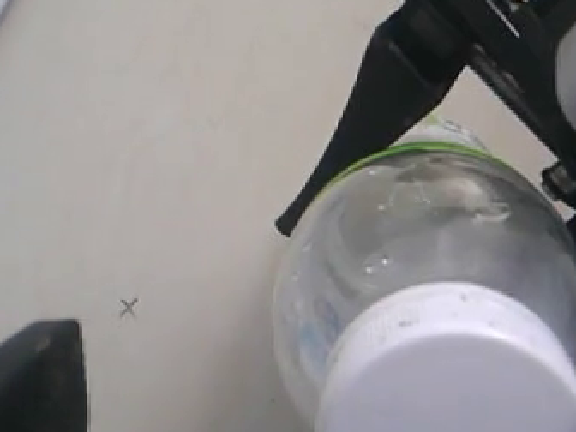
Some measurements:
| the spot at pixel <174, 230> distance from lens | 338 millimetres. |
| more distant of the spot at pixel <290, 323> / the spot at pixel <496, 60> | The spot at pixel <496, 60>. |
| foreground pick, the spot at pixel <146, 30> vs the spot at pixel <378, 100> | The spot at pixel <378, 100>. |
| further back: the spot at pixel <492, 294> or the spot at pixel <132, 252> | The spot at pixel <132, 252>. |
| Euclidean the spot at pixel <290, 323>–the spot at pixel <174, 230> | 182 millimetres. |
